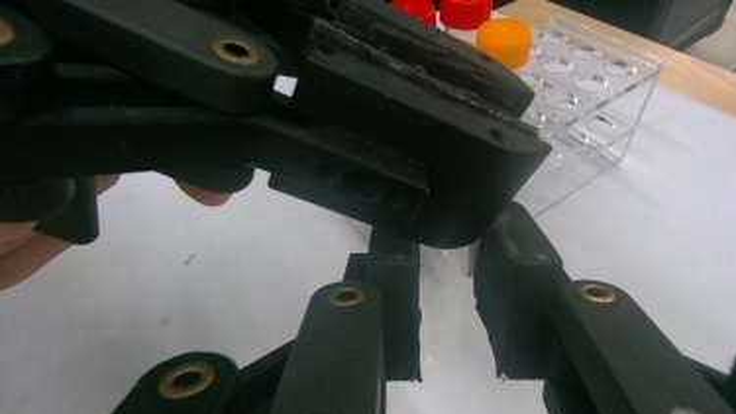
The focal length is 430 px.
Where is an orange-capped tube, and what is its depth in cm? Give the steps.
Pixel: (503, 34)
Edge pixels: (479, 26), (528, 51)
Apparent size = √((528 − 479)² + (51 − 26)²) = 55 px
Actual size ≈ 2.1 cm
Depth = focal length × actual size / apparent size = 430 × 2.1 / 55 = 16.4 cm
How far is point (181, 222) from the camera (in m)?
0.27
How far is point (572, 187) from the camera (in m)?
0.27
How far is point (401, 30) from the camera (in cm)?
6.6
